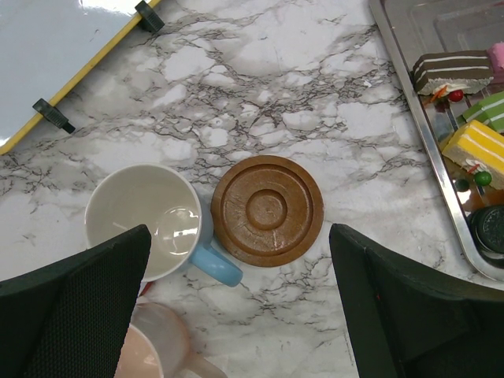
A puck slides from the tray at <417, 27> horizontally toward the left border of the image. Will it go over the image's central vertical line?
yes

If one sentence says the tray at <417, 27> is not left of centre and another says the tray at <417, 27> is not right of centre, which sentence is correct, the second or the first?
the first

